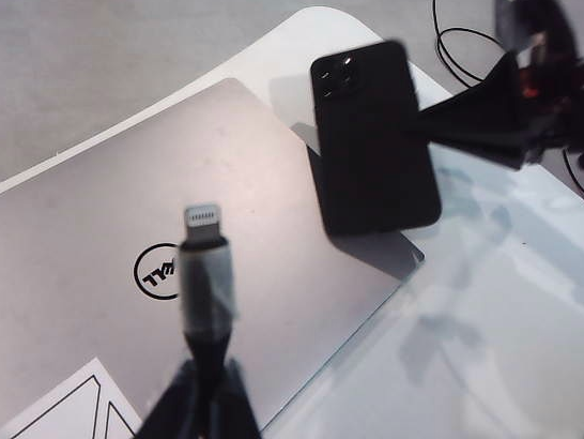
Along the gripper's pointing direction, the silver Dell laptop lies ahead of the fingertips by 175 mm.
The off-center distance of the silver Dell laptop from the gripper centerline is 121 mm to the left.
